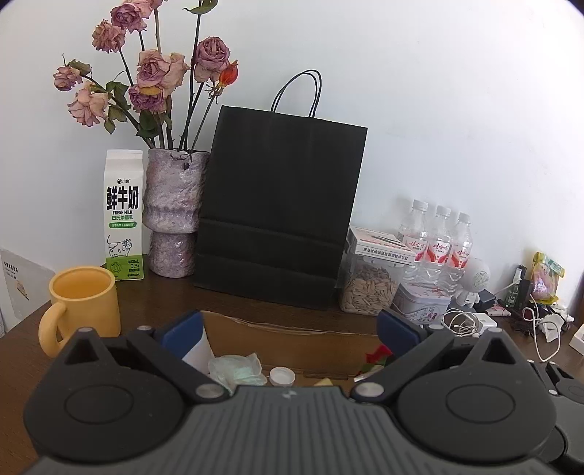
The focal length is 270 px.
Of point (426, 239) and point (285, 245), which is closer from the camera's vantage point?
point (285, 245)

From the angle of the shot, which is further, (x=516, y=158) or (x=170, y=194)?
(x=516, y=158)

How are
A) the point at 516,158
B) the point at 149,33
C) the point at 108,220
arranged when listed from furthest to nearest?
the point at 516,158
the point at 149,33
the point at 108,220

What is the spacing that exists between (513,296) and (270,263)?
670 mm

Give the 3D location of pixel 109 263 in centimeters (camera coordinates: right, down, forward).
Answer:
(-32.4, 3.6, 41.0)

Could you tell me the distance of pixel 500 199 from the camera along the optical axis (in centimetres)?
53.5

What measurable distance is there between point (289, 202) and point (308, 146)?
0.098 meters

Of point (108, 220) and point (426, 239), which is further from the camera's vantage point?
point (426, 239)

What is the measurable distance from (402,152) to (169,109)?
1.501ft

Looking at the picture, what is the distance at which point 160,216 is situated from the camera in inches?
17.35

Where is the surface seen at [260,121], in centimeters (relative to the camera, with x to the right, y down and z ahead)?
(-5.1, -20.4, 42.2)

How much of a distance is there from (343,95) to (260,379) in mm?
521

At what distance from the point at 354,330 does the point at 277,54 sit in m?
0.560

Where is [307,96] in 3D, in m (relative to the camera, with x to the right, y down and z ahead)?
(0.034, -0.296, 0.491)

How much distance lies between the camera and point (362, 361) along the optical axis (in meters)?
0.310

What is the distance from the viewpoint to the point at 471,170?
1.713 feet

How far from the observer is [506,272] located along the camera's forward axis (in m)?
0.586

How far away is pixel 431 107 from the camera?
48.9cm

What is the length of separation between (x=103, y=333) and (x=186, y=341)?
0.250 meters

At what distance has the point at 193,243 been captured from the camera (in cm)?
49.9

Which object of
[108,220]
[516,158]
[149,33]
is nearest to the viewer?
[108,220]

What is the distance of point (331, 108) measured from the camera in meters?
0.502

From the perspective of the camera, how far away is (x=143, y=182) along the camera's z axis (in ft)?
1.420
